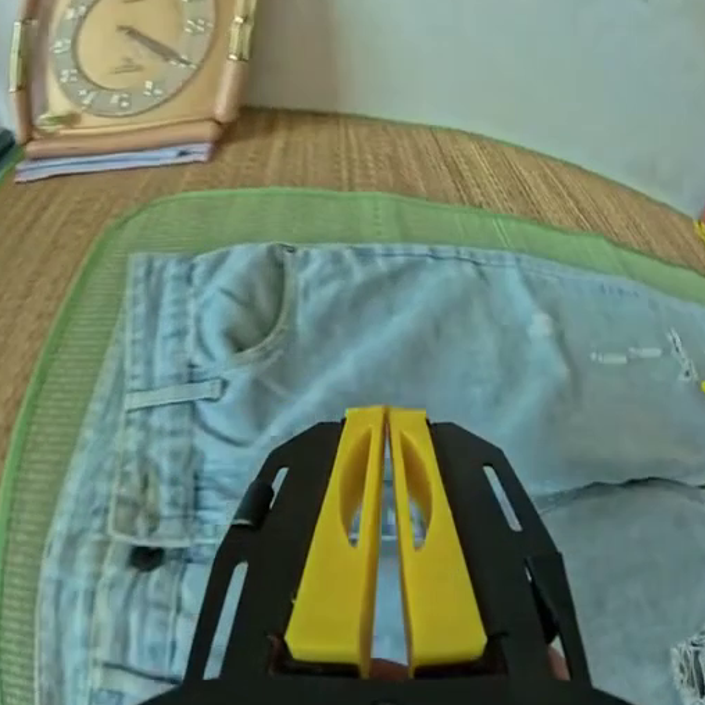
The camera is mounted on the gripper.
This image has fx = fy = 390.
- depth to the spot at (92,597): 0.21 metres.
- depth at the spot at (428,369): 0.37 metres.
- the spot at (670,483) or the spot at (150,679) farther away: The spot at (670,483).
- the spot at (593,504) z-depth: 0.31 metres.
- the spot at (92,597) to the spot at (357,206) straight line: 0.54 metres.
